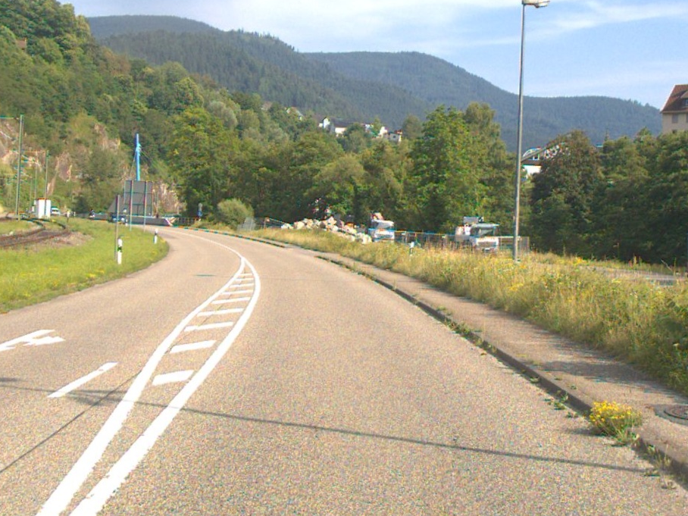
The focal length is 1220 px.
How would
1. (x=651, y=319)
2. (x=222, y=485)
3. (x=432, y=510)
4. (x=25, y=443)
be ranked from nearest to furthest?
(x=432, y=510)
(x=222, y=485)
(x=25, y=443)
(x=651, y=319)

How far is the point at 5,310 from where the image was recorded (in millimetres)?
23634

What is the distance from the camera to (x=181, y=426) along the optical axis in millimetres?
9741

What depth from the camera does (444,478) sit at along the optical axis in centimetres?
794

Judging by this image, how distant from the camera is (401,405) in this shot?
36.7 ft

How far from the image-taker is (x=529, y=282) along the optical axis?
2389 centimetres

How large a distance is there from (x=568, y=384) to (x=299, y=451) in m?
4.41

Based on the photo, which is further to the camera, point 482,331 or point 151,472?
point 482,331

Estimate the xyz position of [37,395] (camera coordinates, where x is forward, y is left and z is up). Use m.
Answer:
(11.67, 2.90, -1.24)

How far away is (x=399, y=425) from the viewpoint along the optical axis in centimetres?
1005

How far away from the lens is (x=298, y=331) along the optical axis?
19539 mm

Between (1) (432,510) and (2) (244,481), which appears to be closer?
(1) (432,510)

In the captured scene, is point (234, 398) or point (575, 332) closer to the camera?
point (234, 398)

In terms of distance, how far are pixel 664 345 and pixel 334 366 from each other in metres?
3.80

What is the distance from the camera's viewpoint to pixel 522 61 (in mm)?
35661

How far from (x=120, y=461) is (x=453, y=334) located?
11.3 meters

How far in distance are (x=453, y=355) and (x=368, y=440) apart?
21.8 ft

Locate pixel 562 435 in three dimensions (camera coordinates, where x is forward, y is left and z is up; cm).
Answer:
(968, -173, -134)

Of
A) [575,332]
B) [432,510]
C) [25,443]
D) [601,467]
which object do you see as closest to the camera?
[432,510]

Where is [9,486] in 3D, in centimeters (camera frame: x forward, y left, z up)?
(749, 203, -132)

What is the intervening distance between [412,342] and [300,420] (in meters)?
7.71

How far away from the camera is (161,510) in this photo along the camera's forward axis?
6.95m

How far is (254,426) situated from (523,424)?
7.30 ft
